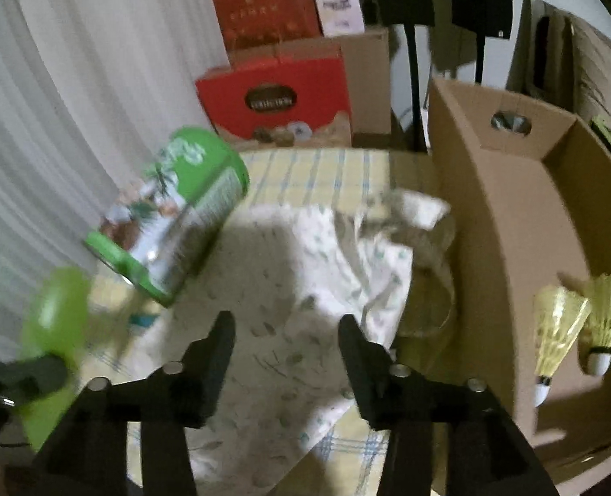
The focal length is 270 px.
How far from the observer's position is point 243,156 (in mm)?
335

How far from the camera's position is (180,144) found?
202mm

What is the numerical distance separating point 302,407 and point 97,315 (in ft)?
0.813

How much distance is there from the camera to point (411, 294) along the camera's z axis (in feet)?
0.629

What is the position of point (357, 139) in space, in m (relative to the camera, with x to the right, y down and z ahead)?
(0.131, -0.268, 0.612)

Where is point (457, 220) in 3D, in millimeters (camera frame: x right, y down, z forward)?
(117, -21, 180)

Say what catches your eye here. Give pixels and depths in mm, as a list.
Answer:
- cloth bag [293,291]: 201 mm

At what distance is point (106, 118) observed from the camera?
0.275 m

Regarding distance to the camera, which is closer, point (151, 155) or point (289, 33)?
point (151, 155)

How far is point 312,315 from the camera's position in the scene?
0.188 metres

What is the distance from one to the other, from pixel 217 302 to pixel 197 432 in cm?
10.9

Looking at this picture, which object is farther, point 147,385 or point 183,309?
point 183,309

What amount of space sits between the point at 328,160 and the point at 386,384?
272 mm

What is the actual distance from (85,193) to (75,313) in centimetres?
37.3

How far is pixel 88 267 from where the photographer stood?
1.333 ft

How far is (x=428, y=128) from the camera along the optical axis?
0.918ft

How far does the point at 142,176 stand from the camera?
184 mm

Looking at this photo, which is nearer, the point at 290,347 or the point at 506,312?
the point at 506,312
